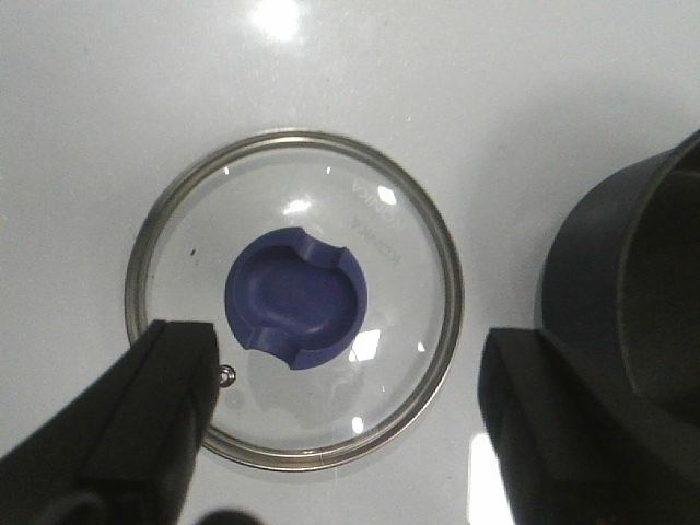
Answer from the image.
1. Say whether the surface at (x=236, y=375) sits closer to the lens than the surface at (x=493, y=356) does.
Nope
2. Compare the depth of the surface at (x=563, y=141) and the surface at (x=60, y=436). Which is farther?
The surface at (x=563, y=141)
3. What's the as-the-crow-flies distance from the surface at (x=493, y=356) to the surface at (x=651, y=181)? Measure in centimeters.
14.8 centimeters
4. What's the z-distance of the surface at (x=374, y=101) from the camera? Measure in centimeters.
29.6 centimeters
5. Give the depth of the surface at (x=651, y=181) relative to the camera. Measure in centimeters.
21.4 centimeters
6. What is the distance between the surface at (x=60, y=436) and the surface at (x=563, y=141), measured point to point? Measure in centimeters.
28.8 centimeters
7. For this image, is the surface at (x=569, y=206) less than 70 centimeters away from the camera?
Yep
